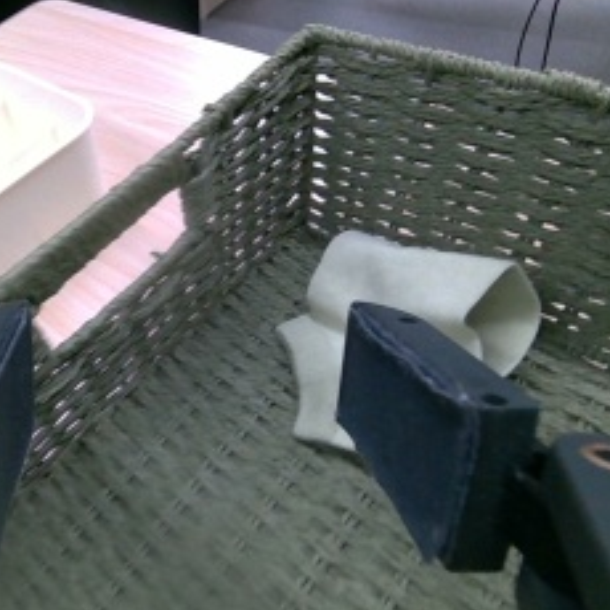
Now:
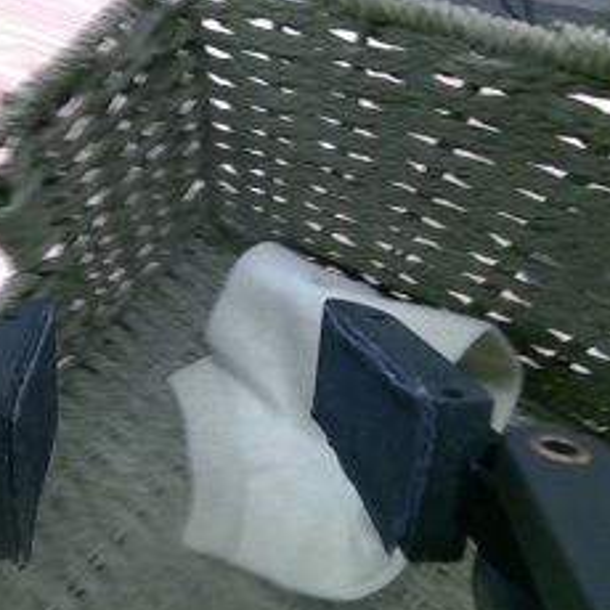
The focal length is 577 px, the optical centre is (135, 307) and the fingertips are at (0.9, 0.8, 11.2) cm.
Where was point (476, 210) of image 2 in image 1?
[503, 196]
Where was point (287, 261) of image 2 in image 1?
[369, 237]
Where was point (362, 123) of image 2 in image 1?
[424, 139]
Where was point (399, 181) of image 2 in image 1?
[449, 179]
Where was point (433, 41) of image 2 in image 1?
[473, 81]
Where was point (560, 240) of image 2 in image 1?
[561, 210]
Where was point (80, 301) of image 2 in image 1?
[216, 266]
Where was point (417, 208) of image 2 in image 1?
[463, 198]
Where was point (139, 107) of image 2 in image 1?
[272, 128]
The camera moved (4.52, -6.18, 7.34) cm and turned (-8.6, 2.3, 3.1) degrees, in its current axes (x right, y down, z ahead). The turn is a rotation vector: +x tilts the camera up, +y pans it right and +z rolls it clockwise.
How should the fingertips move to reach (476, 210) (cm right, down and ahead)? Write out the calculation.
Match in image 1: (503, 196)
Lens distortion: small
Without the rotation = (503, 196) rotated by (8.6, -2.3, -3.1) degrees = (477, 87)
Disparity in y = 87 - 210 = -123 px
Pixels from centre = 87 - 307 = -220 px
Depth = (focal length · move down - pixels from centre · move ahead) / disparity = (577 · (-6.18) - (-220) · 7.34) / (-123) = (-3565.86 - (-1614.8)) / (-123) = -1951.06 / (-123) = 15.9 cm
Right of the camera = (x - centre x) · depth / focal length = (476 - 135) · 15.9 / 577 = 9.4 cm
Down from the camera = (y - centre y) · depth / focal length = (210 - 307) · 15.9 / 577 = -2.7 cm
From the fingertips = (right, down, depth) - fingertips = (9.4, -2.7, 15.9) - (0.9, 0.8, 11.2) = (8.5, -3.5, 4.7) cm
Between the fingers? no
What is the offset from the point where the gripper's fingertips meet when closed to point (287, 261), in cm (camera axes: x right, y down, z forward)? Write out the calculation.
Match in image 1: (369, 237)
Lens distortion: small
Without the rotation = (369, 237) rotated by (8.6, -2.3, -3.1) degrees = (343, 136)
Disparity in y = 136 - 261 = -125 px
Pixels from centre = 136 - 307 = -171 px
Depth = (focal length · move down - pixels from centre · move ahead) / disparity = (577 · (-6.18) - (-171) · 7.34) / (-125) = (-3565.86 - (-1255.14)) / (-125) = -2310.72 / (-125) = 18.5 cm
Right of the camera = (x - centre x) · depth / focal length = (287 - 135) · 18.5 / 577 = 4.9 cm
Down from the camera = (y - centre y) · depth / focal length = (261 - 307) · 18.5 / 577 = -1.5 cm
From the fingertips = (right, down, depth) - fingertips = (4.9, -1.5, 18.5) - (0.9, 0.8, 11.2) = (4.0, -2.3, 7.3) cm
Between the fingers? no
